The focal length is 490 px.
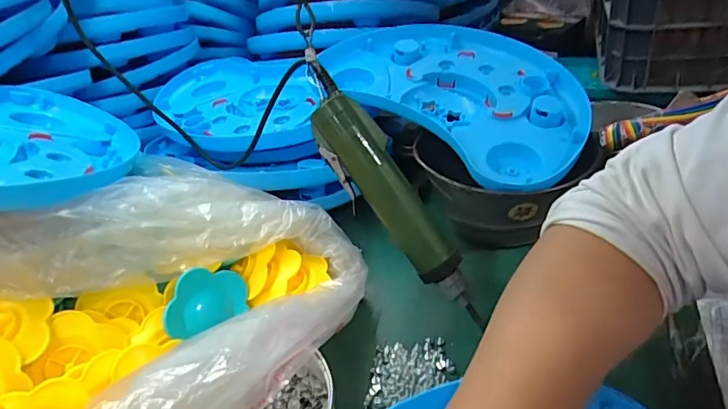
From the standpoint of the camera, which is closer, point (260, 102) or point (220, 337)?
point (220, 337)

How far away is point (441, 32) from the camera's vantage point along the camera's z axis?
0.644 m

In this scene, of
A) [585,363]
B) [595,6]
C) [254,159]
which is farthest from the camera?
[595,6]

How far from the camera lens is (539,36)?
2.605 feet

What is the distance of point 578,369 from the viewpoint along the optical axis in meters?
0.266

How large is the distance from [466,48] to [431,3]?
0.535 feet

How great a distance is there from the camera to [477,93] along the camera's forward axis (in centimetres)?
60.1

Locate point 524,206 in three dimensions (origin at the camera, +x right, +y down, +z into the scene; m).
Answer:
(0.155, 0.002, 0.478)

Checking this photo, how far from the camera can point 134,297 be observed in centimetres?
43.6

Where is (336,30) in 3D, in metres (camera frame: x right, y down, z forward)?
(-0.039, -0.247, 0.703)

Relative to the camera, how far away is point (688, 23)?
594mm

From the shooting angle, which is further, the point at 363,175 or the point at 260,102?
the point at 260,102

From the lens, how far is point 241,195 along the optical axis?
1.651ft

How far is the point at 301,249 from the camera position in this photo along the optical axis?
0.505 metres

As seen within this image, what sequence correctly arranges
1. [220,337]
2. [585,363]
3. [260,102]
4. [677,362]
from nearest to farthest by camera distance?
[585,363] → [220,337] → [677,362] → [260,102]

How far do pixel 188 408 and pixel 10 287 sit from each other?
207mm

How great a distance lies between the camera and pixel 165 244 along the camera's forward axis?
435 millimetres

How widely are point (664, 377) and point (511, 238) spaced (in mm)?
185

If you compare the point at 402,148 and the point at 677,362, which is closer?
the point at 677,362

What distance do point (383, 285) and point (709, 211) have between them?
32.3cm

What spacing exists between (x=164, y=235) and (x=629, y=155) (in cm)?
36.9

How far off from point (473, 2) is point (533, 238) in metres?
0.485

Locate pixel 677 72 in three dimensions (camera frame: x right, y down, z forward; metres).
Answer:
(0.401, -0.169, 0.632)
